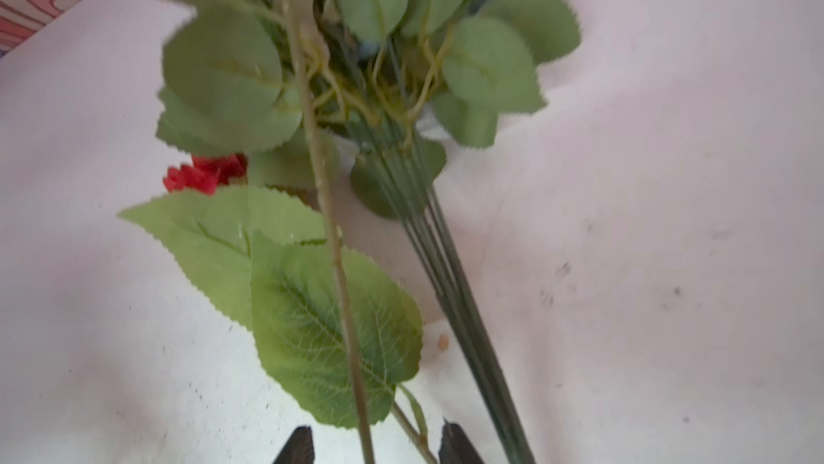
Once the picture is given a quarter turn to the left, is the leaf at [487, 67] positioned lower or higher than the red bloom at [212, 173]?
a: higher b: lower
=> a
Would shifting the red bloom at [212, 173] a little to the left in the picture bring it closer to the leaf at [487, 67] there?
a: no b: yes
=> a
Which of the leaf at [487, 67] or the red bloom at [212, 173] has the larger y coordinate if y increases upward in the image?
a: the red bloom b: the leaf
=> b
If this photo were flipped upside down, would the leaf at [487, 67] appear above the red bloom at [212, 173]?
a: yes b: no
=> b
